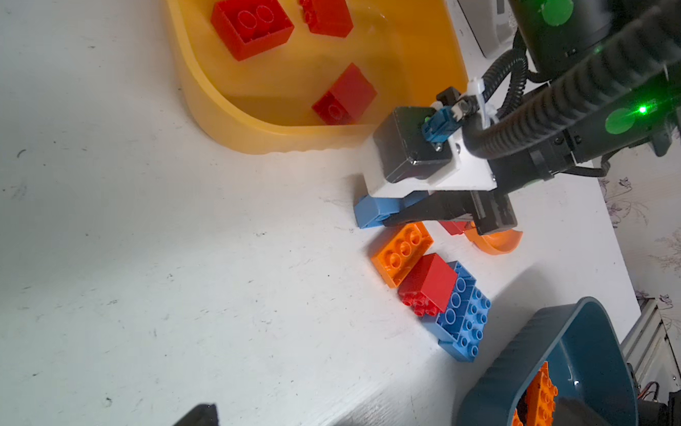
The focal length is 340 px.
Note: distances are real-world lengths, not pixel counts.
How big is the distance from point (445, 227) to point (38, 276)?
1.000ft

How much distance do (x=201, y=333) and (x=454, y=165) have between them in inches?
7.11

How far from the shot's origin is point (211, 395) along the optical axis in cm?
22.2

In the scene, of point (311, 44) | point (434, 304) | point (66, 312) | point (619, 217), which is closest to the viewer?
point (66, 312)

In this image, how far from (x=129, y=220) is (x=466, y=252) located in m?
0.30

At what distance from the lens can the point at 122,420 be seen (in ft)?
0.66

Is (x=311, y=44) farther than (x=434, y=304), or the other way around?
(x=311, y=44)

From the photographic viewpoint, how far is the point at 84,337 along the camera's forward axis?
0.664ft

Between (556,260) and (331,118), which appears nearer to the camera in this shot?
(331,118)

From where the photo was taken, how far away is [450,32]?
0.32 m

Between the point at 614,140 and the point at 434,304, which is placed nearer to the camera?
the point at 614,140

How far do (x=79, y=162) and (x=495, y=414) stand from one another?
33.1 cm

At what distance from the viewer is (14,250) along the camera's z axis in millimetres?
198

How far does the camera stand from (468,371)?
0.33 meters

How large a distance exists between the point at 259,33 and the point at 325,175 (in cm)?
10.9

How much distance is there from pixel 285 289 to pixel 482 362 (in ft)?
0.73

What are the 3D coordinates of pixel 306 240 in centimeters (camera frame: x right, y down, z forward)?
(-2.4, 2.0, 27.4)

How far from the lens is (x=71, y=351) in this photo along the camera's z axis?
199mm

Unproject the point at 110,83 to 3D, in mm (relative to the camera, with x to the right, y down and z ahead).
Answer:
(-137, -73, 237)

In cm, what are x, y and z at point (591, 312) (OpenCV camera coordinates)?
(29.5, 10.9, 36.2)

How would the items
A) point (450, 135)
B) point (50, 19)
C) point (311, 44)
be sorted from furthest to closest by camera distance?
point (311, 44) > point (50, 19) > point (450, 135)

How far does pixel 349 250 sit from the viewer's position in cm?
29.2

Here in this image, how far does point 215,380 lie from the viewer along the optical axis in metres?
0.23
